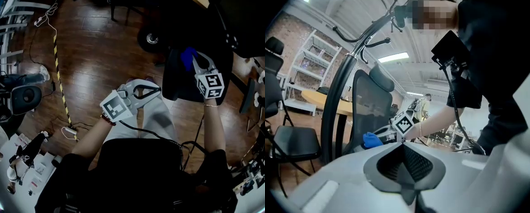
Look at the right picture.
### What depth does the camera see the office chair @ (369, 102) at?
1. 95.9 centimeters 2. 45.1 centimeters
2

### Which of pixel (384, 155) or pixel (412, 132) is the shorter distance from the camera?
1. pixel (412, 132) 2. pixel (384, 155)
2

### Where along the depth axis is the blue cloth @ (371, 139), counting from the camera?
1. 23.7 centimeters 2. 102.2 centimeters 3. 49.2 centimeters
1

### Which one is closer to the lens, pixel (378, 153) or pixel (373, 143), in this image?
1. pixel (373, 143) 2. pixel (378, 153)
2

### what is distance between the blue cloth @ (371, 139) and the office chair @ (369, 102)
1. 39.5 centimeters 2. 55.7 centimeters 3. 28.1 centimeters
3

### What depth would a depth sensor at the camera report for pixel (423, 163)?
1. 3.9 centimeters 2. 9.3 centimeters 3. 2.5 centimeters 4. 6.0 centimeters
4

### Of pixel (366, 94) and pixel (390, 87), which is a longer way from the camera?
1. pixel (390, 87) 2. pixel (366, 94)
1

